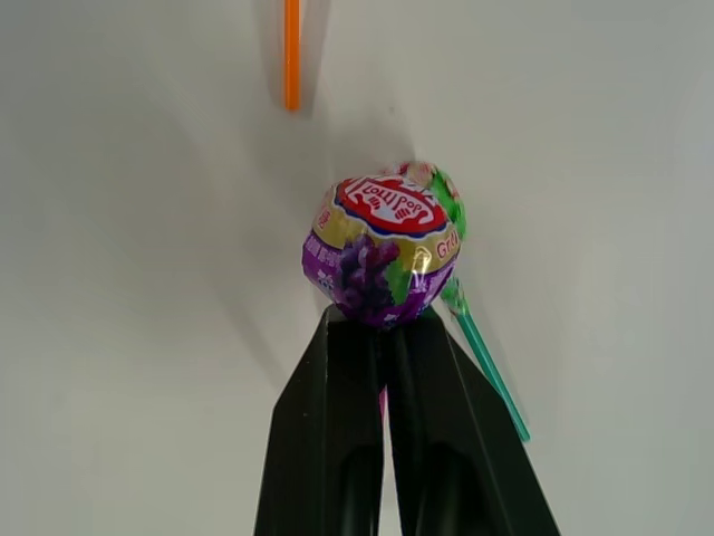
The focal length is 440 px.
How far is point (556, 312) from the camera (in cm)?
13.5
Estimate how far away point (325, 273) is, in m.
0.080
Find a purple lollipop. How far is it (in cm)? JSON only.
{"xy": [384, 251], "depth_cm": 7.5}
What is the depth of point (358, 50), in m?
0.116
